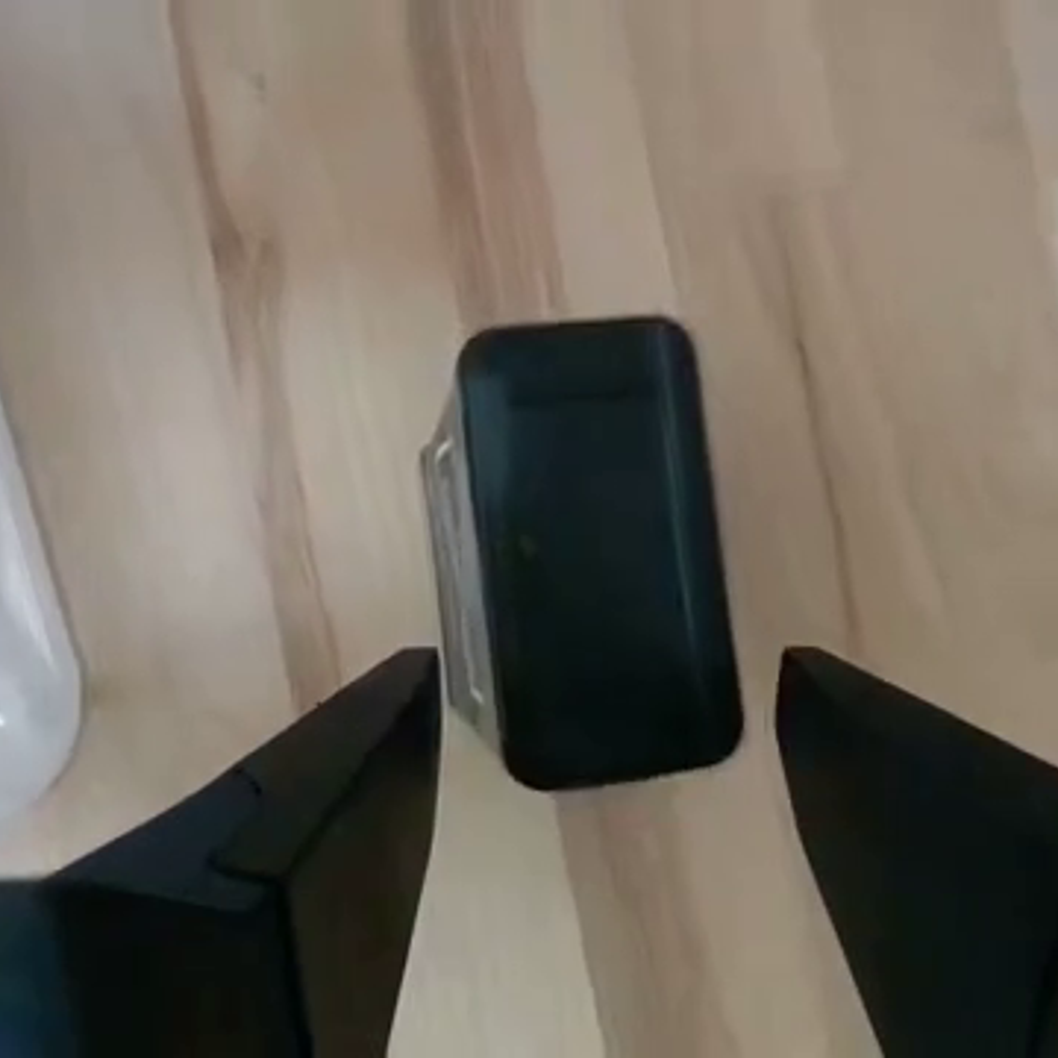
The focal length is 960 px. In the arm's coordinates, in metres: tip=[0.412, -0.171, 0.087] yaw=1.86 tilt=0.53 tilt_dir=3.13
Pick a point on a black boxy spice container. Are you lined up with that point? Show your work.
Black boxy spice container: at (583, 545)
Spot straight below the gripper: (594, 704)
Offset right in the picture ≈ -0.001 m
Offset up in the picture ≈ 0.019 m
Picture right, in the arm's axes = (cos(yaw), sin(yaw)) = (cos(1.86), sin(1.86)) = (-0.285, 0.958)
Picture up, in the arm's axes = (-sin(yaw), cos(yaw)) = (-0.958, -0.285)
Move = offset right · picture right + offset up · picture up = -0.001 · (-0.285, 0.958) + 0.019 · (-0.958, -0.285) = (-0.018, -0.006) m
New position = tip + move = (0.412, -0.171) + (-0.018, -0.006) = (0.394, -0.177) m
Distance to move = √((-0.018)² + (-0.006)²) = 0.019 m
Lined up (within 0.02 m)? 0.019 < 0.02, so yes
